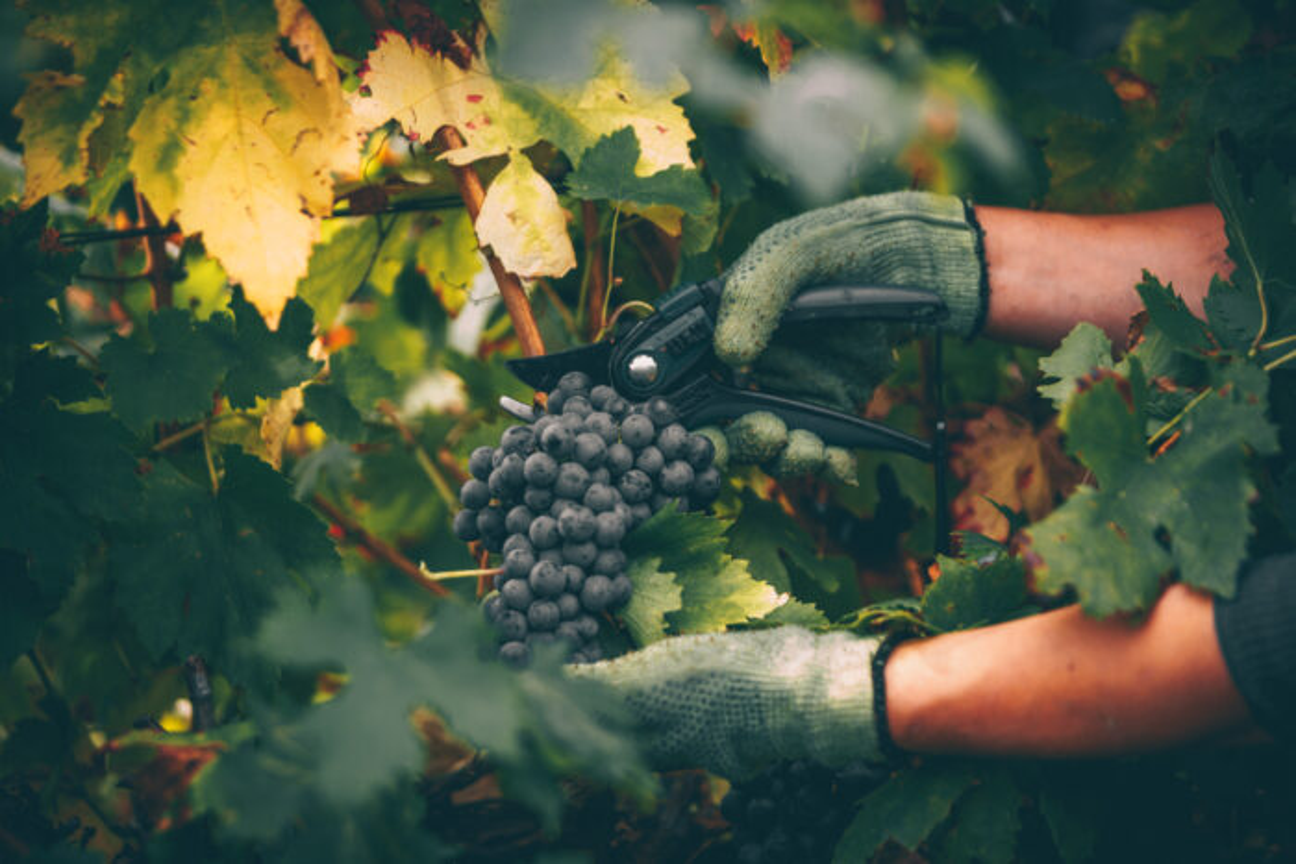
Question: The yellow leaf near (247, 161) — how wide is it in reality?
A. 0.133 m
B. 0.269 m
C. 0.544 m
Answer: A

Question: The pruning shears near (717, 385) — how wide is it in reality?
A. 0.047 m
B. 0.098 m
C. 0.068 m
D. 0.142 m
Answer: C

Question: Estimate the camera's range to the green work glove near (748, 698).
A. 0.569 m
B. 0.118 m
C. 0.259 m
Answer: A

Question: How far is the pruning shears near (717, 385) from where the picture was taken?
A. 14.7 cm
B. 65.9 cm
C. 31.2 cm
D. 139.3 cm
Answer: B

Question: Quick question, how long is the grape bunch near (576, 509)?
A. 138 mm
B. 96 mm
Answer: A

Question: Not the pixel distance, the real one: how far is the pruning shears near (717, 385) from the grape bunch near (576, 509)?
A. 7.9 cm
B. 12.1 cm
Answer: B

